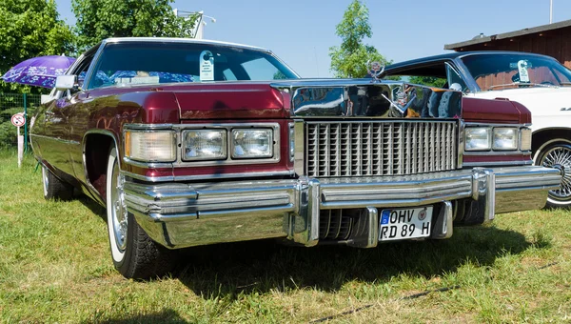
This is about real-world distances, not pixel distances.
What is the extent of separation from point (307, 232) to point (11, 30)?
53.6 feet

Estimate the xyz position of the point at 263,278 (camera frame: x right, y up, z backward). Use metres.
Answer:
(-0.13, -0.69, -3.06)

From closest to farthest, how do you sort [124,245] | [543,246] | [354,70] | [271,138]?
[271,138], [124,245], [543,246], [354,70]

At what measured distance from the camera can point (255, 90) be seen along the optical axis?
8.55 ft

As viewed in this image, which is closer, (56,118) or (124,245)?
(124,245)

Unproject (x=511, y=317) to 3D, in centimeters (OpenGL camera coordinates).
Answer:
(108, -74, -249)

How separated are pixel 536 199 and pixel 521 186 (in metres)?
0.20

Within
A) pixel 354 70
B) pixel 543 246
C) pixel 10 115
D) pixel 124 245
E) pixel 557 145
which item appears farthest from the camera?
pixel 354 70

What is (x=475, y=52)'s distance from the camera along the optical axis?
229 inches

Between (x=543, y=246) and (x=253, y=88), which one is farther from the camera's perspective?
(x=543, y=246)

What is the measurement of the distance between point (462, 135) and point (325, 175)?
3.46 ft

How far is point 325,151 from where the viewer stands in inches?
105

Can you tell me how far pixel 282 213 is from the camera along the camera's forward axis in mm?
2461

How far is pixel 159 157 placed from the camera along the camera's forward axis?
2377 mm

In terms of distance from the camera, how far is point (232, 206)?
2.34 m

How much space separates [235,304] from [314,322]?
0.44 m

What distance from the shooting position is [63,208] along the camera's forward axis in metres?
5.44

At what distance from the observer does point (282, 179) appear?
102 inches

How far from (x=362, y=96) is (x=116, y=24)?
1467cm

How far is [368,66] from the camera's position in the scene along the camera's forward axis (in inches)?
131

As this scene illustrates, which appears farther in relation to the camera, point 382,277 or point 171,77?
point 171,77

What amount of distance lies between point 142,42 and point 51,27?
591 inches

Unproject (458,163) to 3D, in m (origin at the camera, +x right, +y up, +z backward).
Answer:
(1.06, -0.01, -3.21)
